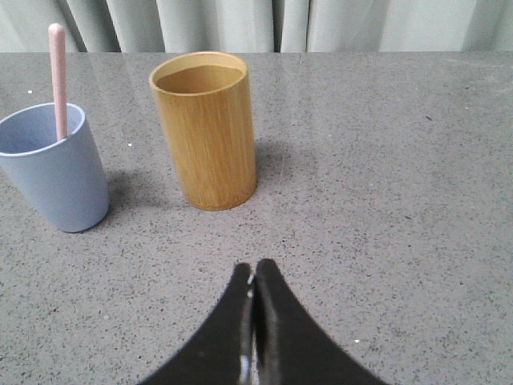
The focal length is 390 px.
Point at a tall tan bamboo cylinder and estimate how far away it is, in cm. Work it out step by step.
Pixel: (218, 75)
Opposite edges: (196, 52), (210, 209)
Apparent size = √((210 − 196)² + (209 − 52)²) = 158 px
Real size ≈ 14.5 cm
Distance from the camera = focal length × real size / apparent size = 390 × 14.5 / 158 = 35.8 cm
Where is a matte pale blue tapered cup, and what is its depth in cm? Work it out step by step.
Pixel: (59, 176)
Opposite edges: (32, 107), (72, 232)
Apparent size = √((72 − 32)² + (232 − 107)²) = 131 px
Real size ≈ 11.8 cm
Distance from the camera = focal length × real size / apparent size = 390 × 11.8 / 131 = 35.1 cm
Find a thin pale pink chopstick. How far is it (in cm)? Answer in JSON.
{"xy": [56, 30], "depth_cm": 22.8}
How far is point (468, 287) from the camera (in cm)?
30.7
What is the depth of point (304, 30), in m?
0.63
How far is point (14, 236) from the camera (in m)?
0.38
